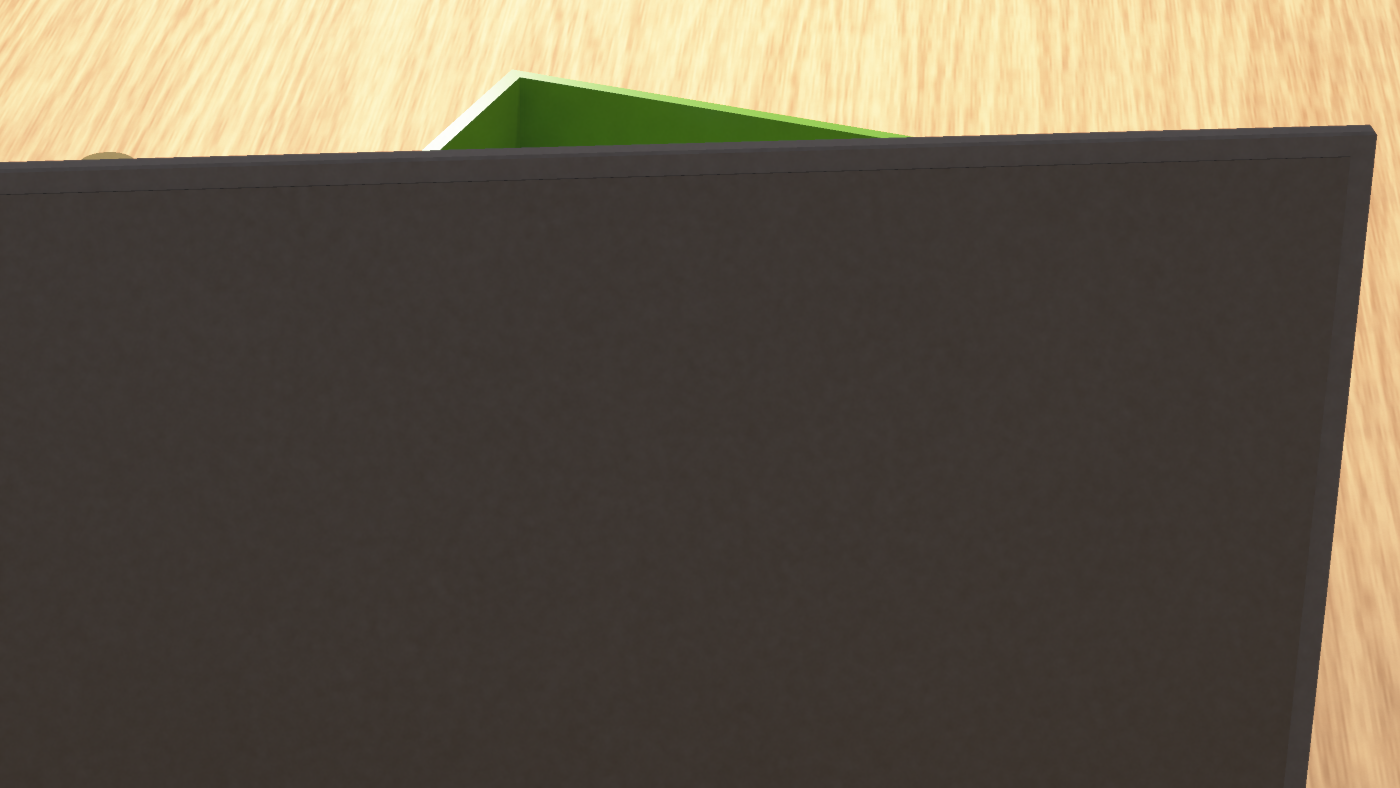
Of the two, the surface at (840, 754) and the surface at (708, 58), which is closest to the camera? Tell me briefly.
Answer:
The surface at (840, 754), I think.
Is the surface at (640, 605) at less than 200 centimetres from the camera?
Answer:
yes
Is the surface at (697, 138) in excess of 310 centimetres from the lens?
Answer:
no
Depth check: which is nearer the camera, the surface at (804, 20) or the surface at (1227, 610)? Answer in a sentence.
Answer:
That's the surface at (1227, 610).
